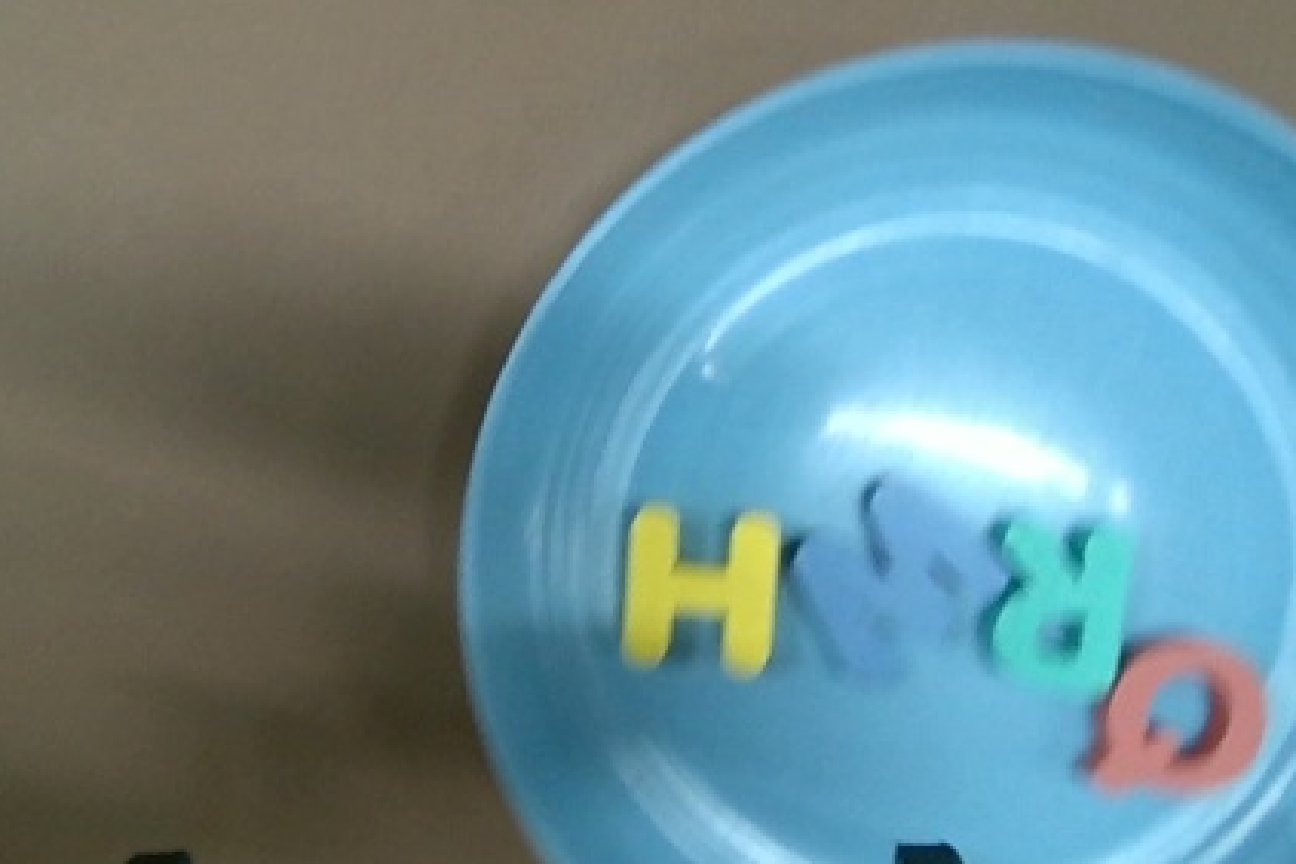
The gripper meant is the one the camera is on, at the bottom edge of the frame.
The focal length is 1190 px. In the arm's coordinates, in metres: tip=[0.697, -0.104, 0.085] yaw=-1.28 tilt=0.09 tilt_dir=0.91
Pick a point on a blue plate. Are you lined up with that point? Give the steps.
Blue plate: at (957, 295)
Where the gripper would land: (587, 717)
Offset right in the image ≈ 0.075 m
Offset up in the image ≈ 0.083 m
Image right, in the arm's axes = (cos(yaw), sin(yaw)) = (cos(-1.28), sin(-1.28)) = (0.287, -0.958)
Image up, in the arm's axes = (-sin(yaw), cos(yaw)) = (0.958, 0.287)
Move = offset right × image right + offset up × image up = 0.075 × (0.287, -0.958) + 0.083 × (0.958, 0.287) = (0.101, -0.048) m
Goal = tip + move = (0.697, -0.104) + (0.101, -0.048) = (0.798, -0.152) m
Distance to move = √(0.101² + (-0.048)²) = 0.112 m
Lined up (within 0.02 m)? 0.112 ≥ 0.02, so no
